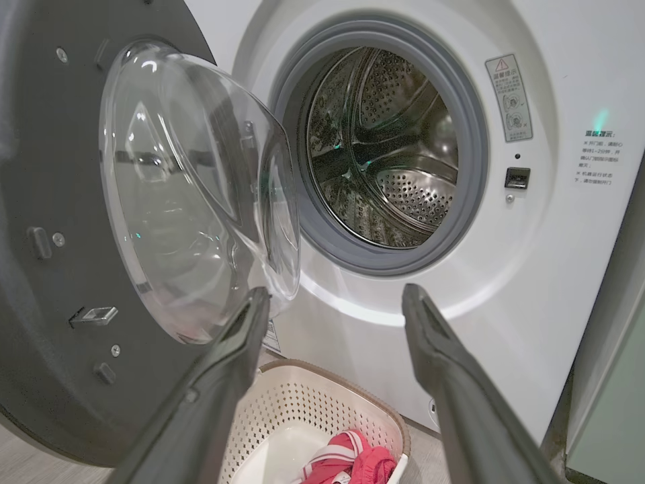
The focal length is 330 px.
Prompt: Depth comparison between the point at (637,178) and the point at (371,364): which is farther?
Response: The point at (371,364)

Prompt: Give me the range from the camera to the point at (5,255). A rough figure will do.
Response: 0.14 metres

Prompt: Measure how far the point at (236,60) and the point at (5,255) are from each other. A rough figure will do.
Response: 0.43 metres

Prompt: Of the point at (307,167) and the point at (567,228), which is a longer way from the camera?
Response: The point at (307,167)

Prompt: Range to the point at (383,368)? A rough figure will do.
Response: 0.58 metres

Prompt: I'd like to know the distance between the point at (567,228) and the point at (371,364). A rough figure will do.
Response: 0.39 metres

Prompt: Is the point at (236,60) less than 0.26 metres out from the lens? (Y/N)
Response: N

